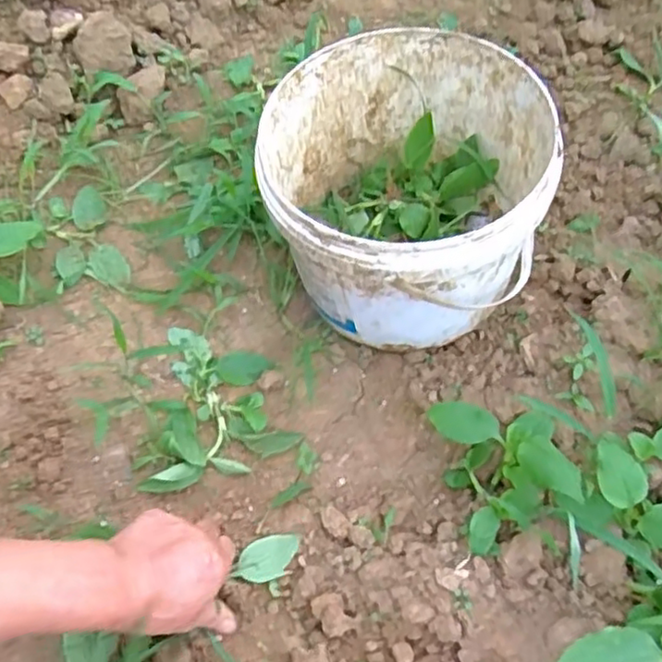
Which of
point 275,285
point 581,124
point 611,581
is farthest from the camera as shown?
point 581,124

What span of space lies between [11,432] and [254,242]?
283 mm

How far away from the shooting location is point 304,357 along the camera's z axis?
0.64 metres

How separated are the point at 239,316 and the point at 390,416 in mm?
171

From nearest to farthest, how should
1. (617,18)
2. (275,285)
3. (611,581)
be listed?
(611,581), (275,285), (617,18)

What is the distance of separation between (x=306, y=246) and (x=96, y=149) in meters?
0.30

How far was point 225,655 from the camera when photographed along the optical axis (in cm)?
51.4

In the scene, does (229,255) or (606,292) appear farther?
(229,255)

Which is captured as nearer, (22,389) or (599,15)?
(22,389)

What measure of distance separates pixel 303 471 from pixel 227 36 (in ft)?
1.73

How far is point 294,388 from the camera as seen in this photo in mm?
621

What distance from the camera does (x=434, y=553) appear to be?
1.741 feet

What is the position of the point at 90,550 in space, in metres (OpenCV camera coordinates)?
(-0.146, 0.133, 0.410)

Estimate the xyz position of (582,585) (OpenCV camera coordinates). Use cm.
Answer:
(18.8, 19.1, 50.8)

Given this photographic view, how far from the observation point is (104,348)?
62.4 cm

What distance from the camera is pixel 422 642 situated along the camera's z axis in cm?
49.4

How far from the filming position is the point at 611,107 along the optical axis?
75.1 cm

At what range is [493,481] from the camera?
566mm

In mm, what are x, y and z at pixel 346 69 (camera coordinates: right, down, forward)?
(13, -228, 593)

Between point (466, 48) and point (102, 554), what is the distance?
1.572 ft

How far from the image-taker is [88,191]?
683 millimetres

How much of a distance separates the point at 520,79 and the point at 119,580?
0.47m

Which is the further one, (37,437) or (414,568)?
(37,437)
